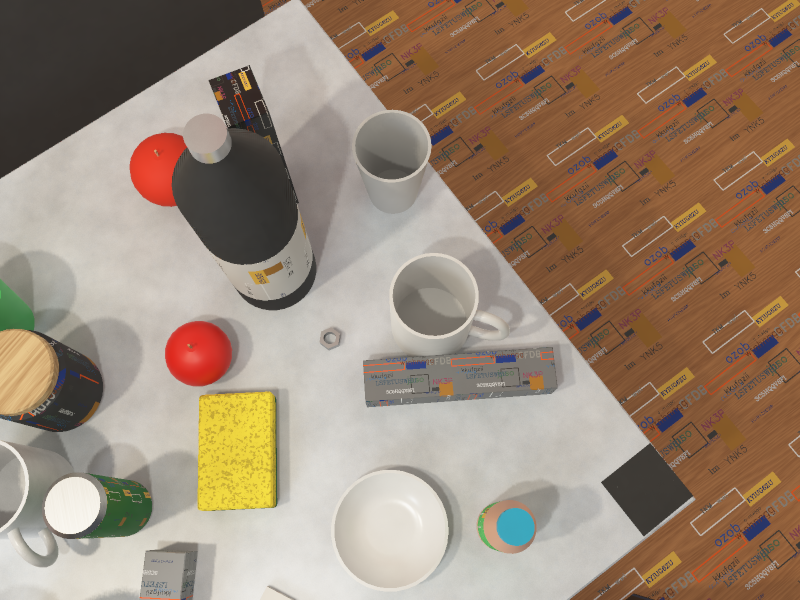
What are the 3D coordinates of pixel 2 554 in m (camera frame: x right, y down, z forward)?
(-0.379, 0.243, 0.787)

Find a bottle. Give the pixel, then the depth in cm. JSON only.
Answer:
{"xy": [244, 212], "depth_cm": 61.4}

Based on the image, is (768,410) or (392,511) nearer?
(392,511)

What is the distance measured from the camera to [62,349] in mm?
743

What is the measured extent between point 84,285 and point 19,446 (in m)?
0.194

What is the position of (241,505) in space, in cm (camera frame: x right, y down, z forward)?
(-14.8, 19.2, 77.0)

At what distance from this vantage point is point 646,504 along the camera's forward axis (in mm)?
794

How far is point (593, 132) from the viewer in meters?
1.645

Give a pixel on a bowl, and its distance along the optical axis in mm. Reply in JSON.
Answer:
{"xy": [389, 530], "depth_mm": 787}

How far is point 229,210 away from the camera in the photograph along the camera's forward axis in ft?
1.996

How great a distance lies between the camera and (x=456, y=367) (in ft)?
2.606

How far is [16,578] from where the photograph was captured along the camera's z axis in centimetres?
78.1

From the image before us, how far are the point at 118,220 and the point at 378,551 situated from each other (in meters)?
0.437

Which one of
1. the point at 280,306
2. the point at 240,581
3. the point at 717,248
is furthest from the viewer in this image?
the point at 717,248

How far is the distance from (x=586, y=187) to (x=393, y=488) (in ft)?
3.237

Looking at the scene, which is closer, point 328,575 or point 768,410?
point 328,575

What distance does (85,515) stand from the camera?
26.23 inches

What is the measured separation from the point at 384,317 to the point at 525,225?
807 mm

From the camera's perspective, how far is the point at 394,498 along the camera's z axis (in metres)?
0.795
